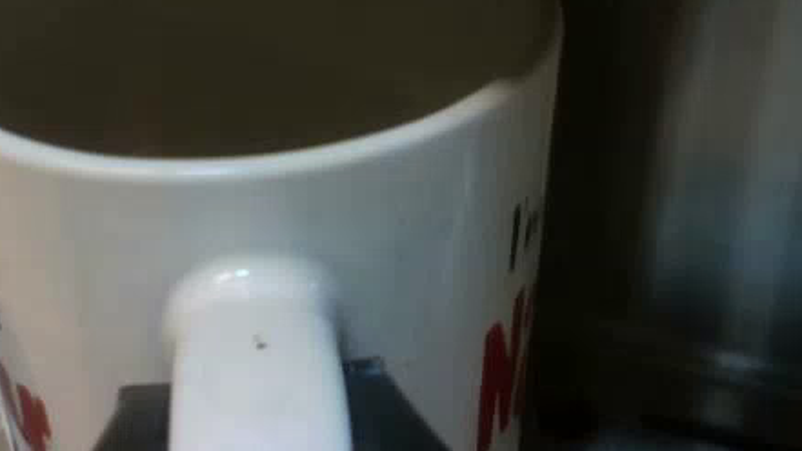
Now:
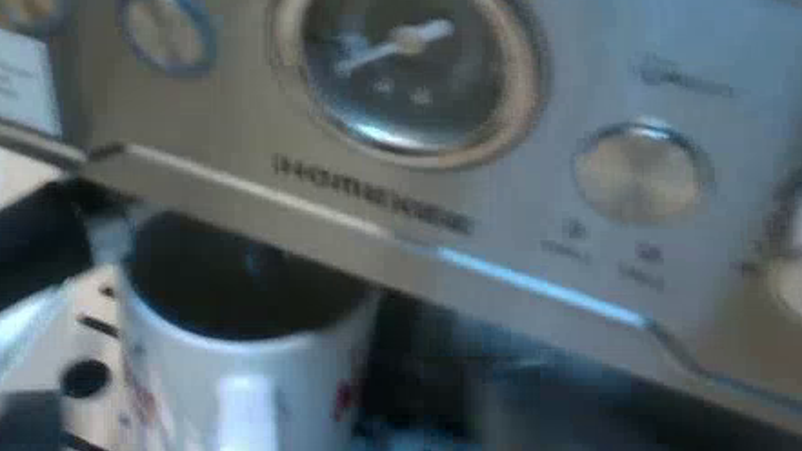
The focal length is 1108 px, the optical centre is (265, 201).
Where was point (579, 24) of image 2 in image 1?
out of view
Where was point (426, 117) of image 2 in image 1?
out of view
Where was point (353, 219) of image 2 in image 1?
out of view
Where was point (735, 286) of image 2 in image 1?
out of view
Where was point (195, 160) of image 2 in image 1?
out of view
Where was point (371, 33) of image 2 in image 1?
out of view
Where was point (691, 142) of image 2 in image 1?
out of view
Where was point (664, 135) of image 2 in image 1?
out of view
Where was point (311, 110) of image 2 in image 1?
out of view
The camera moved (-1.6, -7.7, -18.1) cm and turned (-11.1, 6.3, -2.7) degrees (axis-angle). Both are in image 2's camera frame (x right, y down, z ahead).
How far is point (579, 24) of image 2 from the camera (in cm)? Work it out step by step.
In image 1: out of view, so can't triangulate
Depth by eye ~ 16.7 cm
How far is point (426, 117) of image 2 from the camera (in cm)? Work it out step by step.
In image 1: out of view, so can't triangulate
Depth by eye ~ 19.1 cm
